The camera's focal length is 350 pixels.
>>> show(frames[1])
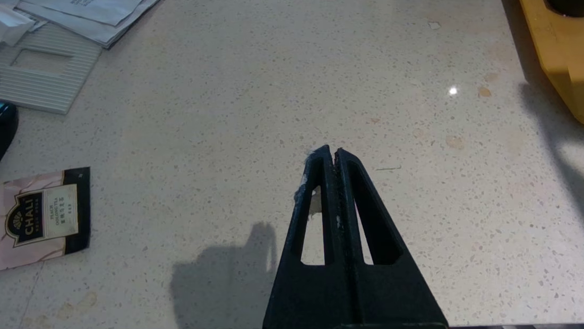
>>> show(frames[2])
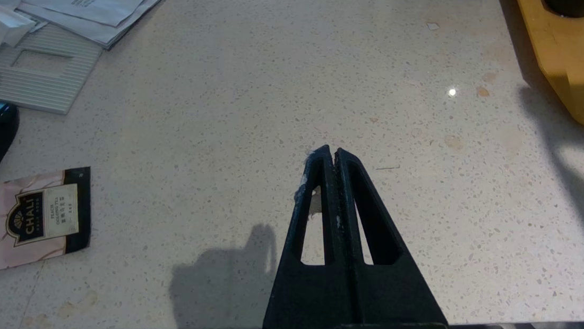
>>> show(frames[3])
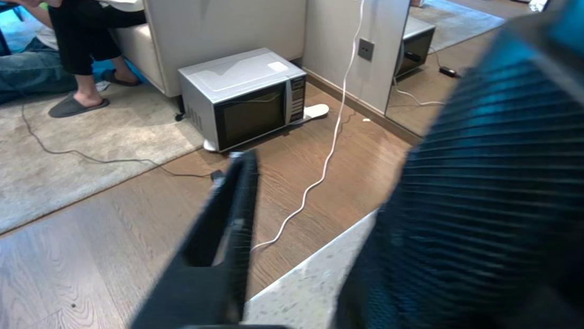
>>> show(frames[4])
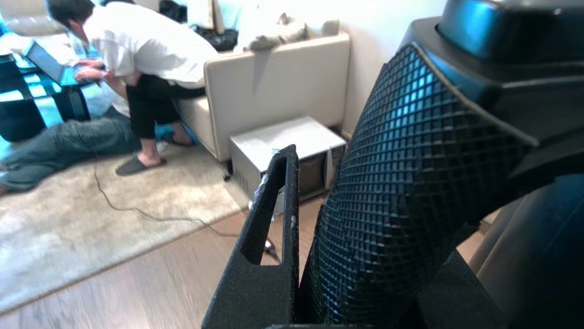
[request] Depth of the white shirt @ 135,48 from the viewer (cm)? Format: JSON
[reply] {"result_cm": 166.8}
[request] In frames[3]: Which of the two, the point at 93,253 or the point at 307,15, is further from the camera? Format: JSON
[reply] {"result": "point at 307,15"}
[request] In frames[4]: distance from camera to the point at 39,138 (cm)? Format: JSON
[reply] {"result_cm": 197.4}
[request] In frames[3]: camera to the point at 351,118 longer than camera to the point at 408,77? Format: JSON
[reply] {"result": false}
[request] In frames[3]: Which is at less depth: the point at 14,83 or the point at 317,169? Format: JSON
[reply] {"result": "point at 317,169"}
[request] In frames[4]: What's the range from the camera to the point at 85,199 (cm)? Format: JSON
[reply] {"result_cm": 183.0}
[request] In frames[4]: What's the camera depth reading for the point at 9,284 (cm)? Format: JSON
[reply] {"result_cm": 140.7}
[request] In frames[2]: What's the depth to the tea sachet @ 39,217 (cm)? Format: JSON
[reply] {"result_cm": 35.3}
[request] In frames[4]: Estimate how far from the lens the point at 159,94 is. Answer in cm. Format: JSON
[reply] {"result_cm": 184.5}
